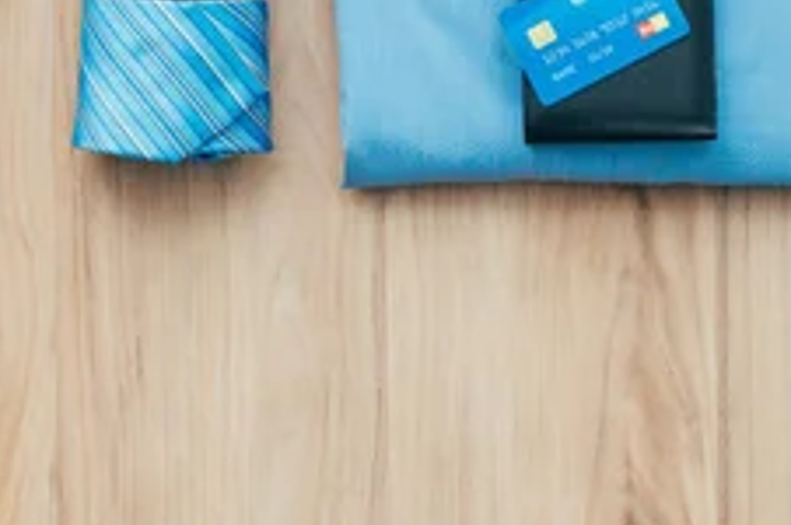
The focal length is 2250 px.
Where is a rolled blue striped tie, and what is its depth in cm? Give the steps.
Position in the image: (176, 78)
Endpoints: (82, 78), (271, 82)
Apparent span = √((271 − 82)² + (82 − 78)²) = 189 px
Physical span ≈ 9.1 cm
Depth = focal length × physical span ÷ apparent span = 2250 × 9.1 ÷ 189 = 108.3 cm
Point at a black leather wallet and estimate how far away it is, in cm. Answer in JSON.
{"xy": [652, 78], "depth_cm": 108.3}
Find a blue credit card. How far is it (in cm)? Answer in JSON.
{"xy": [593, 26], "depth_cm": 108.4}
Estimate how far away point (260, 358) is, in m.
1.134
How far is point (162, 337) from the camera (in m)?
1.134
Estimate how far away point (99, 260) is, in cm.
113.4
